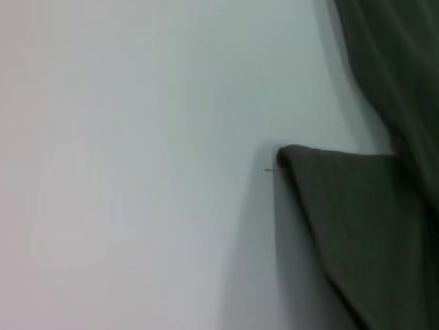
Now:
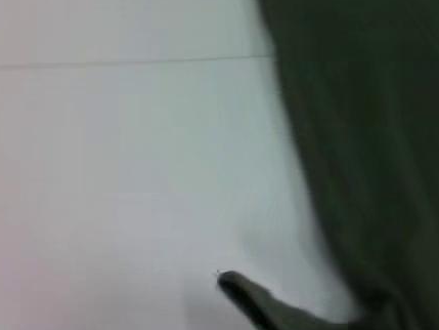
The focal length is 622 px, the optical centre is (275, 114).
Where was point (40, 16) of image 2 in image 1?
out of view
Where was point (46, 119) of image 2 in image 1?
out of view
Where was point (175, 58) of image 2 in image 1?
out of view
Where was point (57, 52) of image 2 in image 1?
out of view
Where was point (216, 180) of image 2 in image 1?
out of view
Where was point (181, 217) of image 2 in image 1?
out of view
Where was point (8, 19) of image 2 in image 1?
out of view
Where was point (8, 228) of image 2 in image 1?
out of view
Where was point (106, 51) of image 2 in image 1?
out of view
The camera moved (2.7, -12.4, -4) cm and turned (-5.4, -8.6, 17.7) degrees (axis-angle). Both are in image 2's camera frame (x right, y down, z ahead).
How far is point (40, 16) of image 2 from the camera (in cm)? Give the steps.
Match in image 1: out of view, so can't triangulate
Estimated depth ~ 33.7 cm
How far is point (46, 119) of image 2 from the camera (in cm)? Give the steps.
Match in image 1: out of view, so can't triangulate
Estimated depth ~ 30.5 cm
